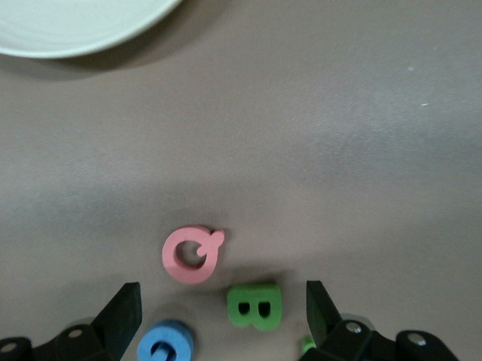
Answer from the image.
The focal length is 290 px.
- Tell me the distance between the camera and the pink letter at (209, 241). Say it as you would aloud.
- Seventeen centimetres
